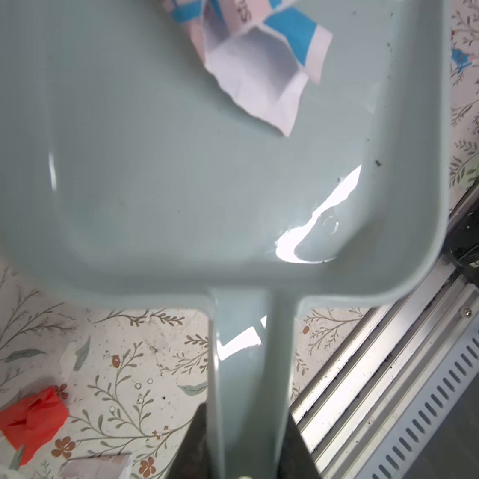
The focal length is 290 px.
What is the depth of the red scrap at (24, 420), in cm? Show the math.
Physical size ≈ 4.4 cm
Edge pixels: (9, 405), (46, 443)
Apparent size = √((46 − 9)² + (443 − 405)²) = 53 px
Depth = focal length × physical size ÷ apparent size = 290 × 4.4 ÷ 53 = 24.1 cm
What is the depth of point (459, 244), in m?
0.326
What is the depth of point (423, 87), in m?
0.089
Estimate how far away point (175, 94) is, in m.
0.079
